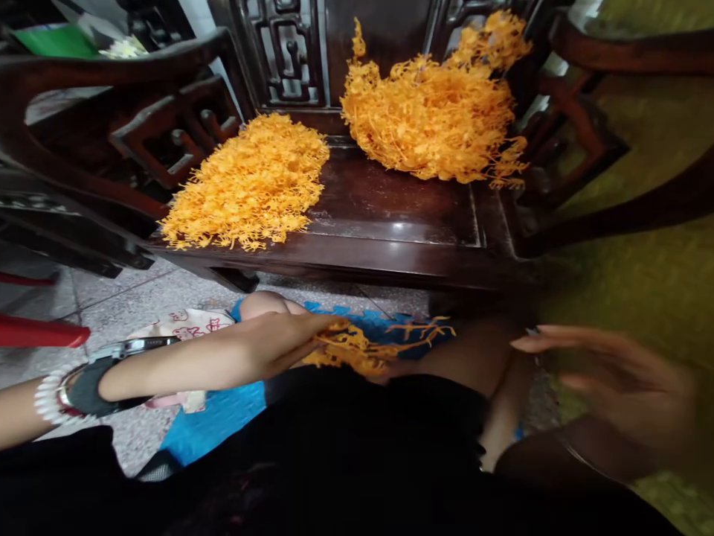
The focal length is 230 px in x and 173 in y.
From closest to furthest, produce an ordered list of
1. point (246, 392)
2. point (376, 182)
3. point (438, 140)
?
point (438, 140), point (376, 182), point (246, 392)

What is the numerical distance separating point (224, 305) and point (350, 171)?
58.1 centimetres

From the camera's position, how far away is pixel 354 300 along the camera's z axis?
0.67 meters

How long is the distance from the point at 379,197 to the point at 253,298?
408 mm

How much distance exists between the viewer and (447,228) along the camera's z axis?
39.7 centimetres

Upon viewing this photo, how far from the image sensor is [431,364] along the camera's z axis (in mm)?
498

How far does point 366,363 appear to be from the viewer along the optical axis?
9.35 inches

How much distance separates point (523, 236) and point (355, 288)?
0.44m

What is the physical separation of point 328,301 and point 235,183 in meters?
0.45

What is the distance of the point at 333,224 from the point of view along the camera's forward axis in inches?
15.84

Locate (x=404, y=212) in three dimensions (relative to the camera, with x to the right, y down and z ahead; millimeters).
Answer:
(83, -132, 421)

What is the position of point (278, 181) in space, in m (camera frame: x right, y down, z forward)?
(-0.131, -0.189, 0.374)

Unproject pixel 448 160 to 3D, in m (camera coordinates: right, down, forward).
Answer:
(0.155, -0.246, 0.410)

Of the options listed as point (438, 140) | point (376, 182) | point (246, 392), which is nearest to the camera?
point (438, 140)

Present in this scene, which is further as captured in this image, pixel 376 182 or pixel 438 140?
pixel 376 182

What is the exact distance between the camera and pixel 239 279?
23.49 inches

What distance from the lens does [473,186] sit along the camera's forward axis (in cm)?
45.8

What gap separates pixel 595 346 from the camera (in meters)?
0.18

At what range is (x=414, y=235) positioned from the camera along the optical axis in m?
0.39

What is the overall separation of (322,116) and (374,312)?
0.66 meters

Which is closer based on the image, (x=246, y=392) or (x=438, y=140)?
(x=438, y=140)

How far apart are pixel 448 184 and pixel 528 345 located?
404 millimetres
